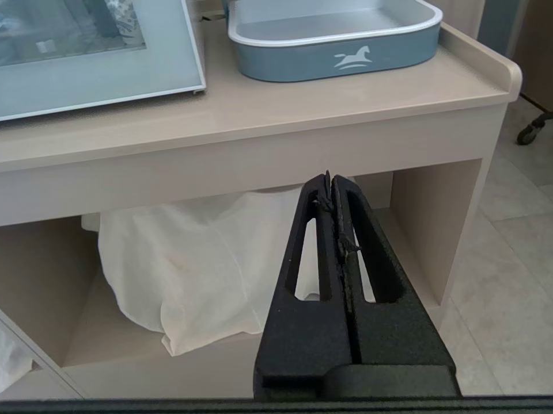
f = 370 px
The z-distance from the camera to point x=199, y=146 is 48.4 cm.
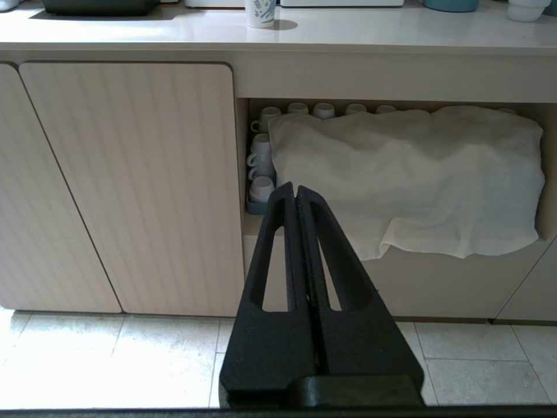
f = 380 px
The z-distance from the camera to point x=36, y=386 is 106.5 cm.
